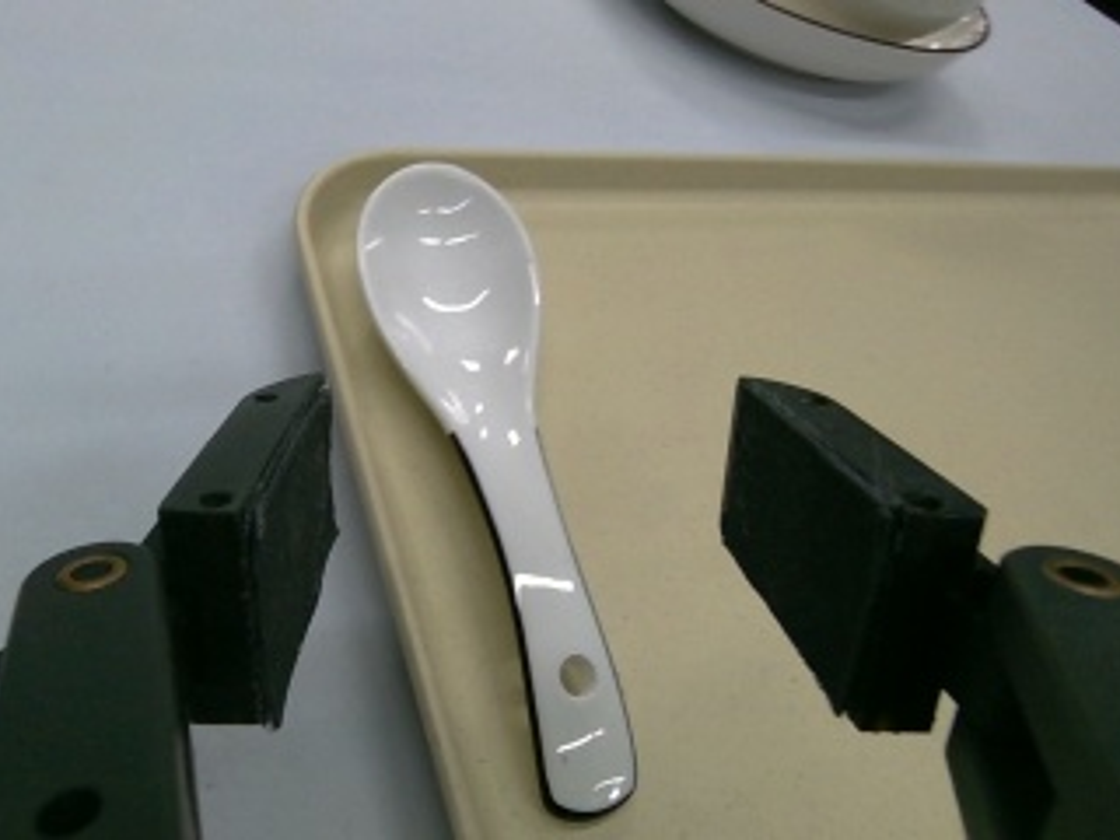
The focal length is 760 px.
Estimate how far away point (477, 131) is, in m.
0.241
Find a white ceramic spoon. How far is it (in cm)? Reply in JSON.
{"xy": [446, 264], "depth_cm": 17.2}
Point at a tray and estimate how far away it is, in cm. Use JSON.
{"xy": [967, 295], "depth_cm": 24.3}
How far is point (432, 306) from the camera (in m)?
0.166
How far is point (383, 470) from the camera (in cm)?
15.3
